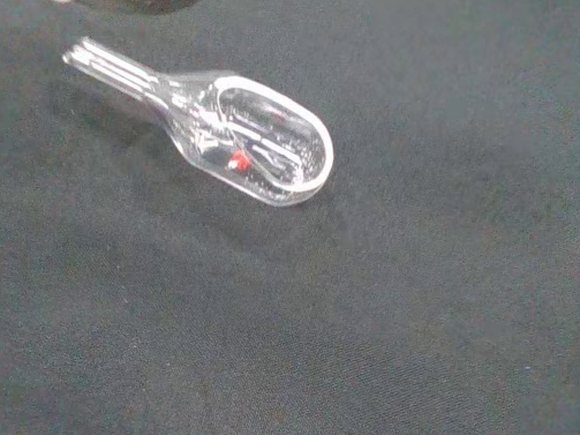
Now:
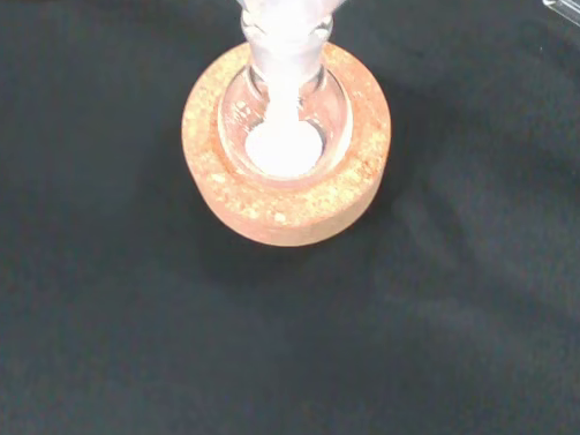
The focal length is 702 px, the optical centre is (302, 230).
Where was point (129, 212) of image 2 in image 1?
out of view
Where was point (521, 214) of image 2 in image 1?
[38, 303]
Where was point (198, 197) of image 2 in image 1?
out of view
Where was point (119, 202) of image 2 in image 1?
out of view
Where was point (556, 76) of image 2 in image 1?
[90, 140]
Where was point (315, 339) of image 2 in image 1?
out of view
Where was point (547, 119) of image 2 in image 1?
[77, 188]
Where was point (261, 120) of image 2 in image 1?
out of view
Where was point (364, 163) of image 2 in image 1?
out of view
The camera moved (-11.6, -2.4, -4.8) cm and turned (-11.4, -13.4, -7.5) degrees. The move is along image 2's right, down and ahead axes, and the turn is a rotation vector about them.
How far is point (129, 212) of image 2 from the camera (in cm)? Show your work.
In image 1: out of view, so can't triangulate
Depth by eye ~ 28.2 cm
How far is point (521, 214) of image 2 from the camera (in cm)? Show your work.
In image 1: (38, 303)
Lens distortion: small
With the camera's turn undone = (38, 303) rotated by (11.4, 13.4, 7.5) degrees = (215, 140)
Shift in x = 215 - 521 = -306 px
Pixels from centre = 215 - 302 = -87 px
Depth = (focal length * move right - pixels from centre * move ahead) / shift = (702 * (-11.6) - (-87) * (-4.8)) / (-306) = (-8143.2 - 417.6) / (-306) = -8560.8 / (-306) = 28.0 cm
